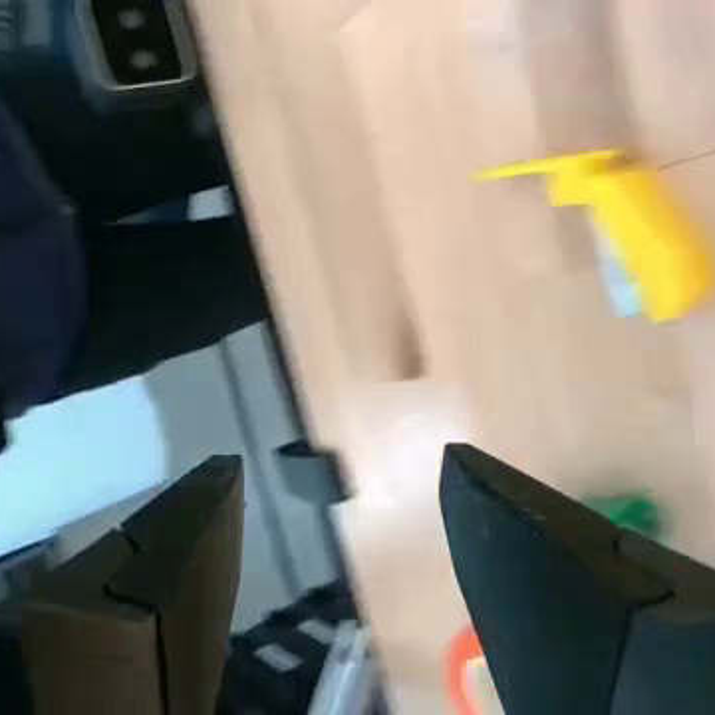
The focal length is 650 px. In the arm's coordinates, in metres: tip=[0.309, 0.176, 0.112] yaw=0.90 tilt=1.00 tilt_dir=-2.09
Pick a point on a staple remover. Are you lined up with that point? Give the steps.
Staple remover: at (656, 243)
Going straight down, the gripper lands at: (688, 325)
Offset right in the image ≈ -0.007 m
Offset up in the image ≈ 0.021 m
Image right, in the arm's axes = (cos(yaw), sin(yaw)) = (cos(0.90), sin(0.90)) = (0.622, 0.783)
Image up, in the arm's axes = (-sin(yaw), cos(yaw)) = (-0.783, 0.622)
Move = offset right * image right + offset up * image up = -0.007 * (0.622, 0.783) + 0.021 * (-0.783, 0.622) = (-0.021, 0.008) m
Target = tip + move = (0.309, 0.176) + (-0.021, 0.008) = (0.288, 0.184) m
Distance to move = sqrt((-0.021)^2 + 0.008^2) = 0.022 m
Lined up (within 0.02 m)? 0.022 >= 0.02, so no
